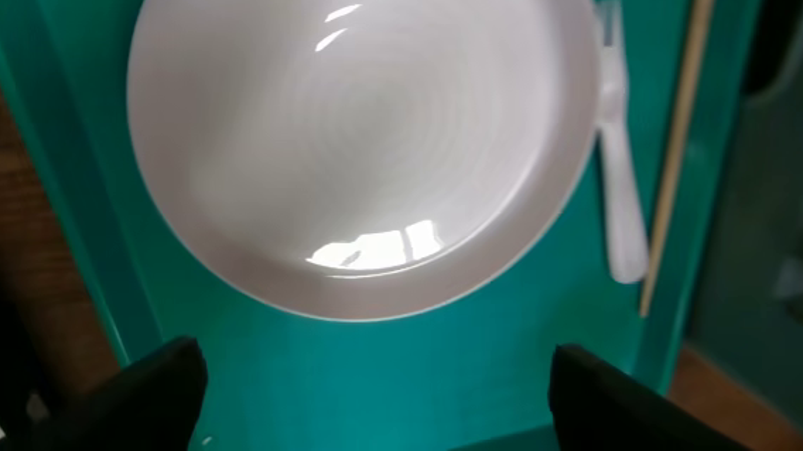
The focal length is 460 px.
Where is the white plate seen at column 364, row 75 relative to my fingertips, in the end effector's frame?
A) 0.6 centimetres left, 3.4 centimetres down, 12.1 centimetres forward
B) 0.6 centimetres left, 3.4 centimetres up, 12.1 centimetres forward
B)
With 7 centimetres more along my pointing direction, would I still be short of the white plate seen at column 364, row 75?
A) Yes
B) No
A)
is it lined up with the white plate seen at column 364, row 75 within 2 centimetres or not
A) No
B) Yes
A)
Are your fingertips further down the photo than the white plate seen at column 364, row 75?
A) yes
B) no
A)
